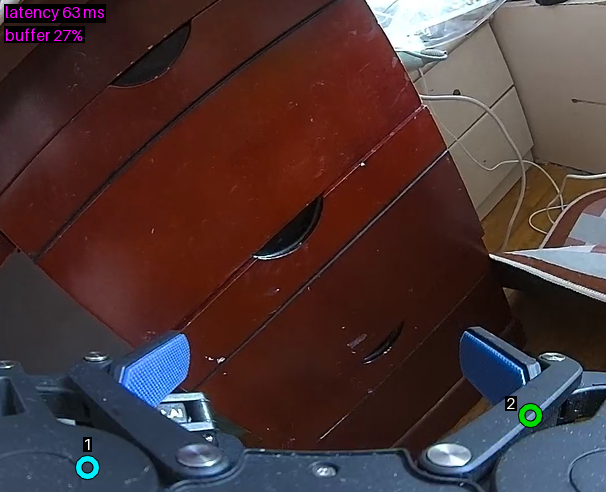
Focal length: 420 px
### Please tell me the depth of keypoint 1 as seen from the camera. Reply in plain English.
Approximately 1.9 inches.

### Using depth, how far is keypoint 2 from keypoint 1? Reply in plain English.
Estimated: 2.8 inches.

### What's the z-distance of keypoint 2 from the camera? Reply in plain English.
It's roughly 2.5 inches from the lens.

